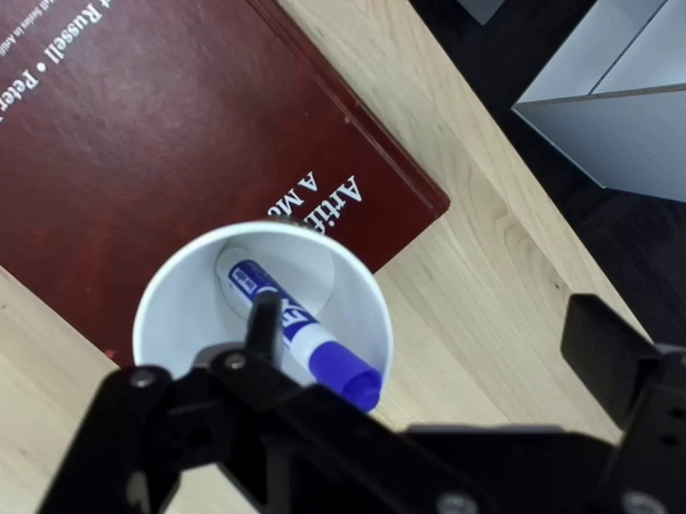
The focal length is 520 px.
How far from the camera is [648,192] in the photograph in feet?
3.50

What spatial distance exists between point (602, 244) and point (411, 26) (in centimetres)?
115.6

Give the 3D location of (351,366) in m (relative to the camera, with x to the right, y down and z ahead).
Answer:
(0.003, 0.037, 0.177)

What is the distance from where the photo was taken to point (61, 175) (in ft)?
0.86

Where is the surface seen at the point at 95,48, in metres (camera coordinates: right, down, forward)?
(-0.119, -0.100, 0.249)

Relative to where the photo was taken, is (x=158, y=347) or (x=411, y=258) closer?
(x=158, y=347)

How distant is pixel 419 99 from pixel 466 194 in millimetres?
64

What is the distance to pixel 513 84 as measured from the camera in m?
1.17

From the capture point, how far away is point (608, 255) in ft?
4.25

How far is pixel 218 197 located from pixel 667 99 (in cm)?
68.9

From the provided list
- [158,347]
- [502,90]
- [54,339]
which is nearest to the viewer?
[158,347]

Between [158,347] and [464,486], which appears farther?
[158,347]

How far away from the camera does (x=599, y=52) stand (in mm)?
968

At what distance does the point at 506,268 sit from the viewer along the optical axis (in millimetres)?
335

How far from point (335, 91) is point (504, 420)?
0.803ft

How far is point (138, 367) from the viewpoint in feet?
0.35

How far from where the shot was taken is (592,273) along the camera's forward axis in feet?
1.12

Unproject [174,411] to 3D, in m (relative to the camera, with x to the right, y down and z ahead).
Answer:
(-0.035, 0.032, 0.107)

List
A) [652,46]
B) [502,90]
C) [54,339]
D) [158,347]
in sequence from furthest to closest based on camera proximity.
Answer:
[502,90] → [652,46] → [54,339] → [158,347]

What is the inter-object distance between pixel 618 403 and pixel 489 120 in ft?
0.70

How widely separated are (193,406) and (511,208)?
0.26m

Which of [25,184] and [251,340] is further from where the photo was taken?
[25,184]

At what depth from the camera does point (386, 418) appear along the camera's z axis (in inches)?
13.82
